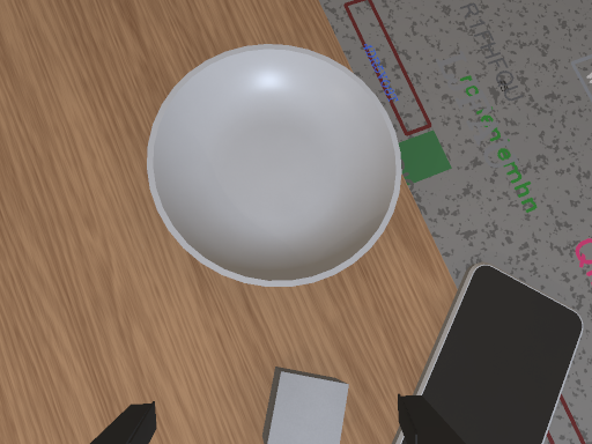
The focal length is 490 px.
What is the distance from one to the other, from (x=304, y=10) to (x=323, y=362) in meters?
0.20

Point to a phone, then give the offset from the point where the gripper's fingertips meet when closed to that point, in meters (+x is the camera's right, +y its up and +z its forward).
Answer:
(500, 360), offset (0.113, -0.006, 0.086)

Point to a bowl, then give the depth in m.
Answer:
(274, 165), 0.269 m

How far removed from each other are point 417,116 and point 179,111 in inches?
5.40

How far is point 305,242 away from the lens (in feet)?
0.85

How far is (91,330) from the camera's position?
0.24m

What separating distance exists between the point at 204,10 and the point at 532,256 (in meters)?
0.24

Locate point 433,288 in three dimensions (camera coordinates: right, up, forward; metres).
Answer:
(0.075, -0.036, 0.270)

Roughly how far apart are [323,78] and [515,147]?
0.405ft

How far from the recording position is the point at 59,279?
0.25 m

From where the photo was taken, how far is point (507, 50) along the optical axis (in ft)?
1.01

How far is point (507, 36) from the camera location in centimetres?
31.1

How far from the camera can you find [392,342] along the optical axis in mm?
261

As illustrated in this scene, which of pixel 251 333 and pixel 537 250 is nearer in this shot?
pixel 251 333

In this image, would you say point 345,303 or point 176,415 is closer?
point 176,415

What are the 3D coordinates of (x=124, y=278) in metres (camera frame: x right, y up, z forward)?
(-0.087, -0.029, 0.251)

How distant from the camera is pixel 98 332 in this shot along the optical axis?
0.24m

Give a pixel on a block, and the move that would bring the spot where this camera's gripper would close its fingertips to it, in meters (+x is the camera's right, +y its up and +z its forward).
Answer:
(304,408), offset (0.011, -0.017, 0.046)

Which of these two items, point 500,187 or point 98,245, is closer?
point 98,245

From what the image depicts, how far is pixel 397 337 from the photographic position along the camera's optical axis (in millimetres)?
262
